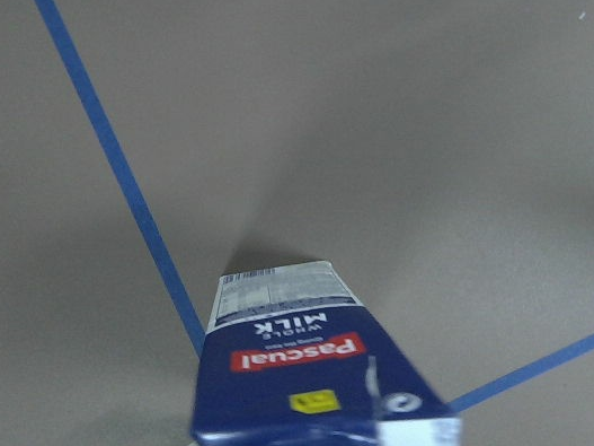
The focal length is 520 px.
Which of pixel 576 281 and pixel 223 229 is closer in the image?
pixel 223 229

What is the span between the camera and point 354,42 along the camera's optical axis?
1.045ft

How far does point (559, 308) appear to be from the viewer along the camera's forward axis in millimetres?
353

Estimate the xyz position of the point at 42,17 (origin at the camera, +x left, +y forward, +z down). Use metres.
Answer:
(0.147, 0.300, -0.118)

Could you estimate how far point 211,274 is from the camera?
328 mm

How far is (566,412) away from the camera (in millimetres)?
363

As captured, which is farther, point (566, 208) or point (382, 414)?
point (566, 208)

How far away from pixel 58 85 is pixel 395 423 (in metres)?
0.263

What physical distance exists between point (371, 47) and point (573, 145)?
0.147 metres

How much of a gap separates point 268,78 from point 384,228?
11.8 cm

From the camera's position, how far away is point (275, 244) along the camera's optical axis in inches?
12.99

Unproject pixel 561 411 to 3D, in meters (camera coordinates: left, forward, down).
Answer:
(-0.183, 0.362, 0.130)

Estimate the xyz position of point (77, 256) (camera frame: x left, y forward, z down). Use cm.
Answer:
(13.3, 31.9, 2.0)

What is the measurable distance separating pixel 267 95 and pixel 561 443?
1.018ft

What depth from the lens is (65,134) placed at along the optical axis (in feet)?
1.014

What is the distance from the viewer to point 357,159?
328 millimetres

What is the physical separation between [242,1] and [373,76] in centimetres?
9.0

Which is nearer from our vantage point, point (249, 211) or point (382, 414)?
point (382, 414)

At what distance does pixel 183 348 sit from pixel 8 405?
0.113 meters

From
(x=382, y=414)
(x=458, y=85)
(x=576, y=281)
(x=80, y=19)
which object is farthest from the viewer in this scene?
(x=576, y=281)

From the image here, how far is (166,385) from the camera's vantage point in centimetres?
33.4

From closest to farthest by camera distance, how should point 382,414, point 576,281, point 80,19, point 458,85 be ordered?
point 382,414 < point 80,19 < point 458,85 < point 576,281

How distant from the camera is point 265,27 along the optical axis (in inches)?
12.30
